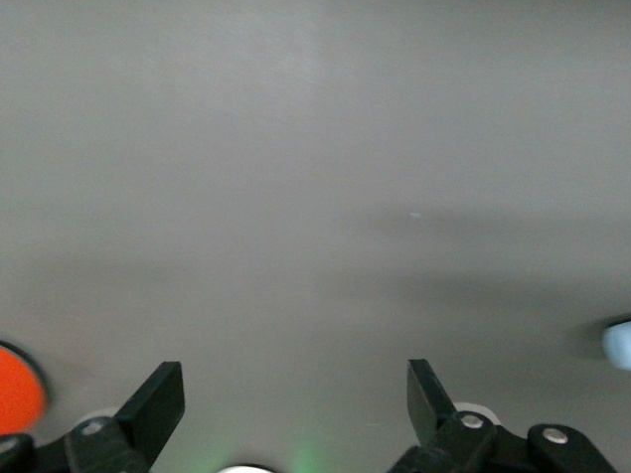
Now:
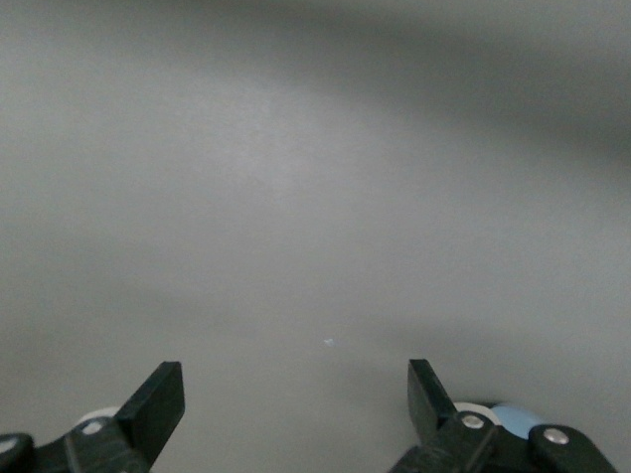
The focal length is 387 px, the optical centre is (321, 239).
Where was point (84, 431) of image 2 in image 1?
on the gripper
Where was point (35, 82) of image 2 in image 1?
[83, 33]
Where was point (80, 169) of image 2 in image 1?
[154, 111]
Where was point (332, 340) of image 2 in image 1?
[420, 215]
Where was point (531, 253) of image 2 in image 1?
[591, 99]
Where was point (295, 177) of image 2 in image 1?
[362, 73]
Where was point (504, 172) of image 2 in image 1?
[562, 24]
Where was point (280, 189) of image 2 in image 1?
[350, 88]
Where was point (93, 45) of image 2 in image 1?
out of view
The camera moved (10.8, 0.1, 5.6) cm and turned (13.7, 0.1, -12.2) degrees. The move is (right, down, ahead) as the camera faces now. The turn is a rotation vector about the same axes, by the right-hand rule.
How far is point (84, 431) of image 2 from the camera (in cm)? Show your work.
Same point in image 1: it moves with the camera, so can't triangulate
Depth ≈ 10.4 cm
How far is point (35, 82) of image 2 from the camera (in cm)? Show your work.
Same point in image 1: (83, 33)
Lens distortion: small
With the camera's turn undone = (83, 33) rotated by (-13.7, -0.1, 12.2) degrees = (141, 100)
Shift in x = 141 − 35 = 106 px
Pixels from centre = 141 − 321 = -180 px
Depth = (focal length × move right − pixels from centre × move ahead) / shift = (387 × 10.8 − (-180) × 5.6) / 106 = (4179.6 − (-1008)) / 106 = 5187.6 / 106 = 48.9 cm
